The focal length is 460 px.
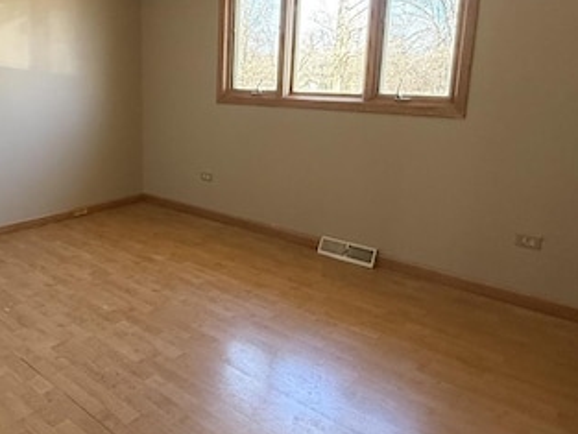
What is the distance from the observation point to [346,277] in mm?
3348

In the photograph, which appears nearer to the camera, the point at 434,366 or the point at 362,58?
the point at 434,366

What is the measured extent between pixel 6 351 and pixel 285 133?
2.52 meters

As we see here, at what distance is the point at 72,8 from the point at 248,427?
361cm

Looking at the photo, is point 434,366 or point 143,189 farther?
point 143,189

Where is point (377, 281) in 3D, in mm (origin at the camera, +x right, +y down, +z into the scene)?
(539, 399, 3334)

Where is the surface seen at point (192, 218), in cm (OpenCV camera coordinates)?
(-95, 0, 436)

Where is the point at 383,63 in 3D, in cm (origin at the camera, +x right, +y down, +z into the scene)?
(62, -108, 328)

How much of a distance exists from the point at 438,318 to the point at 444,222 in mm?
675

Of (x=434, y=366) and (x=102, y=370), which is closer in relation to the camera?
(x=102, y=370)

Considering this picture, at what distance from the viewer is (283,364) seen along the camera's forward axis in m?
2.30

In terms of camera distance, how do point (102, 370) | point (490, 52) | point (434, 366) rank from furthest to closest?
point (490, 52)
point (434, 366)
point (102, 370)

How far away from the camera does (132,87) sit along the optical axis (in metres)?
4.36

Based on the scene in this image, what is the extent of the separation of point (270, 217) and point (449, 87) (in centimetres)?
167

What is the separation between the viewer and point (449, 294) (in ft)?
10.6

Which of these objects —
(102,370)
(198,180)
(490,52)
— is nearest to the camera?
(102,370)

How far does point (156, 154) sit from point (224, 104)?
1.06 metres

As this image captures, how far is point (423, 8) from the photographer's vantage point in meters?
3.08

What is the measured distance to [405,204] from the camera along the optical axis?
3388mm

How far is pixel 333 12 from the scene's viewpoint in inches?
134

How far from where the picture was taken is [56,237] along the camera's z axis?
3.56 m

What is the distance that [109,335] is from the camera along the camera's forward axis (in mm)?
2324

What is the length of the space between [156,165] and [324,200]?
1.93 metres
